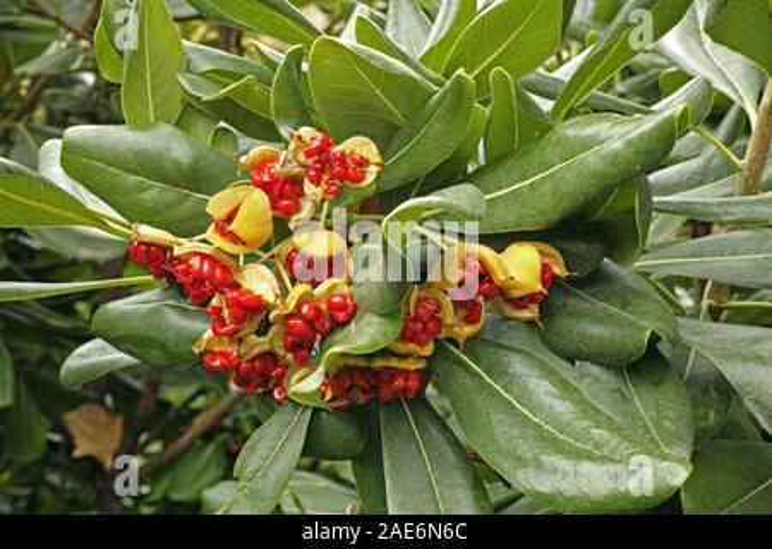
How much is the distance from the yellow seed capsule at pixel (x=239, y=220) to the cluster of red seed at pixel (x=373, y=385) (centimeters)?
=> ~4.7 cm.
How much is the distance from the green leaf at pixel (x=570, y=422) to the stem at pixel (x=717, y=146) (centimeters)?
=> ~11.6 cm.
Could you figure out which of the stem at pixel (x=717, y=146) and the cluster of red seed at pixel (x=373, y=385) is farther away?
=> The stem.
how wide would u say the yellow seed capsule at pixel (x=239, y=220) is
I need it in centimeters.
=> ~1.5 cm.
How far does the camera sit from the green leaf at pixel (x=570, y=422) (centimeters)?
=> ~36.1 cm.
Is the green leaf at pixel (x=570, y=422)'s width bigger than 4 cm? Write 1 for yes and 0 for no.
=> 0
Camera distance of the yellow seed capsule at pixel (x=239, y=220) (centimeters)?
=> ~37.1 cm.
